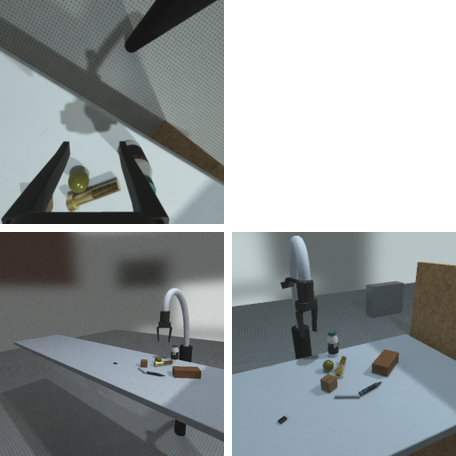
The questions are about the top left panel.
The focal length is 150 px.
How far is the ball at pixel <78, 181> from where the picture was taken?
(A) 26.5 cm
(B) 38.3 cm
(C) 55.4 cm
A
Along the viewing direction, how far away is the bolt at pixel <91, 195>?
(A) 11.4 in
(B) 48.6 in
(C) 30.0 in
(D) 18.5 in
A
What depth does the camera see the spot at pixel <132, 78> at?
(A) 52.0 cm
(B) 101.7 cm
B
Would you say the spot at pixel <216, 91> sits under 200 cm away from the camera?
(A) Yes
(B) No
A
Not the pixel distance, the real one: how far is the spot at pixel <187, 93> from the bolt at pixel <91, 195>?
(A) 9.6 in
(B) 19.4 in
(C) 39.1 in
C
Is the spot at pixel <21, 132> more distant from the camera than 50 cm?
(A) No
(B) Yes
A
